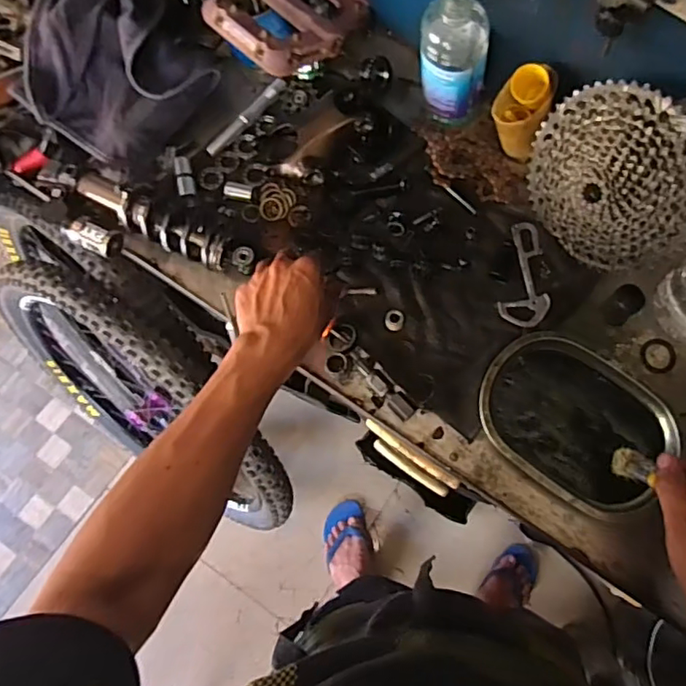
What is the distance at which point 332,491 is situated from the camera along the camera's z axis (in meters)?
1.40

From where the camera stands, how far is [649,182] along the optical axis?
510 mm

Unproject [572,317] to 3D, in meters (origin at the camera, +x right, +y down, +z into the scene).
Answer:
(0.268, -0.029, 0.614)

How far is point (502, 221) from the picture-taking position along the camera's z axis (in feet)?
2.12

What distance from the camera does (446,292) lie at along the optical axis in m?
0.63

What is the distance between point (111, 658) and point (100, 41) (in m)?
0.65

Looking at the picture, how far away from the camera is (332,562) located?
1344mm

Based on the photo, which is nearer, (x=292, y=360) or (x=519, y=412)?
(x=292, y=360)

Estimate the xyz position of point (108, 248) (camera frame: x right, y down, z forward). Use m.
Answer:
(-0.246, -0.103, 0.669)

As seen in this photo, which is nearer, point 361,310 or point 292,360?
point 292,360

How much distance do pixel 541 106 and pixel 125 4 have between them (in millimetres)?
488

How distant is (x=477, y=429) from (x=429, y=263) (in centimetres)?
19.6

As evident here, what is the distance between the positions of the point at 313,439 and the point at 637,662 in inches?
33.26

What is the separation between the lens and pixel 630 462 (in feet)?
1.64

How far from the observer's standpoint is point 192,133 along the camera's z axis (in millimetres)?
736

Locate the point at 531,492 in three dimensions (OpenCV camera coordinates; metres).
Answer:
(0.203, 0.160, 0.572)

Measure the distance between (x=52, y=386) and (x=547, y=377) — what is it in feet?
4.54

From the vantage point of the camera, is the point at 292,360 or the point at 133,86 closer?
the point at 292,360

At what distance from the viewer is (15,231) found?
1213 millimetres

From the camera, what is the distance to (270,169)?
2.223 feet

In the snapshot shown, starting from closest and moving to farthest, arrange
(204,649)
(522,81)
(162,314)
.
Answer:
1. (522,81)
2. (162,314)
3. (204,649)

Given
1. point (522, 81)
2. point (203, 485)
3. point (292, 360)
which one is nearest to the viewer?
point (203, 485)

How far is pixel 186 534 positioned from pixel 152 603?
0.05 m
